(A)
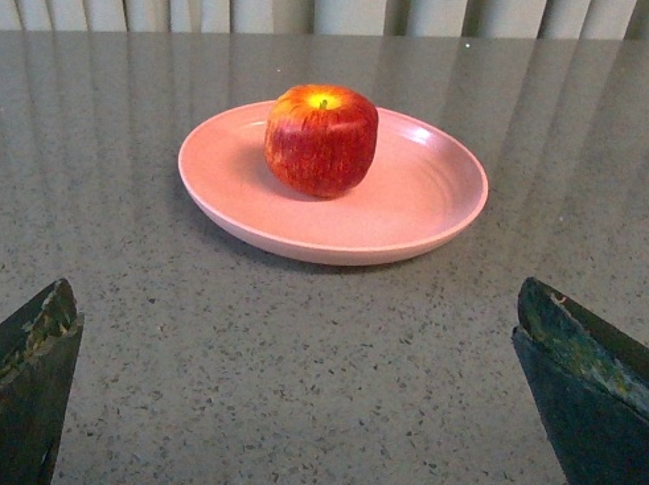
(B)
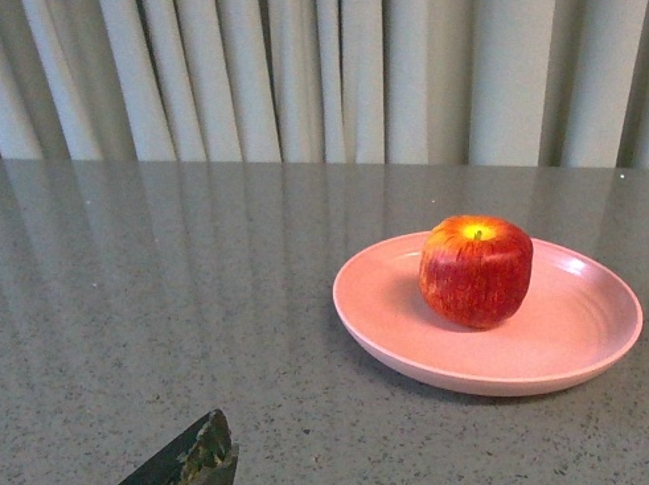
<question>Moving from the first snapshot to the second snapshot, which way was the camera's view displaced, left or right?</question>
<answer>left</answer>
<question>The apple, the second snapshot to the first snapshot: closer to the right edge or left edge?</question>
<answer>left edge</answer>
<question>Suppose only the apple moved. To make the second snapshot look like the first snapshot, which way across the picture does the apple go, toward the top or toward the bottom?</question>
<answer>toward the top</answer>
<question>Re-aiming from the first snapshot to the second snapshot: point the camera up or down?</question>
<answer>up</answer>
